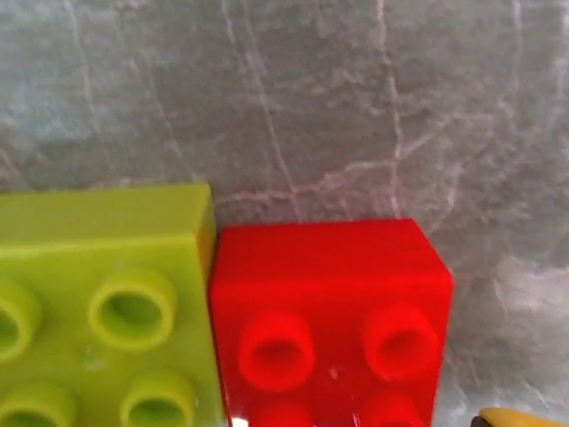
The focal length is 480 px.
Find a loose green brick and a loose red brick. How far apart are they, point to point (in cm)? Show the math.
Loose green brick: pixel (78, 313), depth ≈ 5.8 cm
Loose red brick: pixel (330, 337), depth ≈ 6.5 cm
Gap in the image plane ≈ 3.1 cm
Depth gap = 6.5 − 5.8 = 0.7 cm
Total distance = √(gap in the image plane² + depth gap²) = √(3.1² + 0.7²) = 3.2 cm
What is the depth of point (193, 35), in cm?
6.2
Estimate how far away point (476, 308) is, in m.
0.089
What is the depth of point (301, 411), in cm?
6.9
